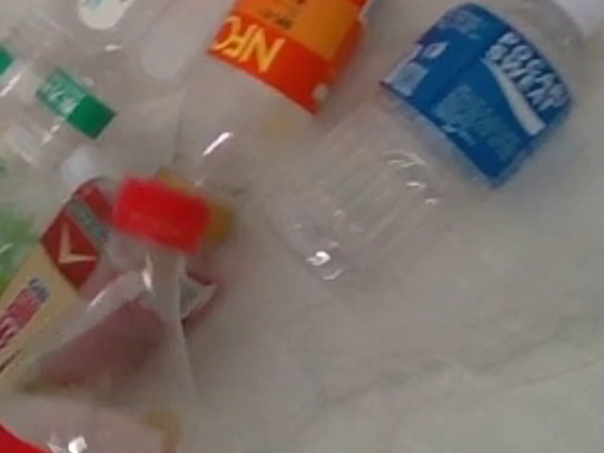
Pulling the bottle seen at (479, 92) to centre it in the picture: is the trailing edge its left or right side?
right

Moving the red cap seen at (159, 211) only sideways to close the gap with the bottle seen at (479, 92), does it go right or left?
right

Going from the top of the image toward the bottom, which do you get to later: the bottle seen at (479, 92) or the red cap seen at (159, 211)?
the red cap

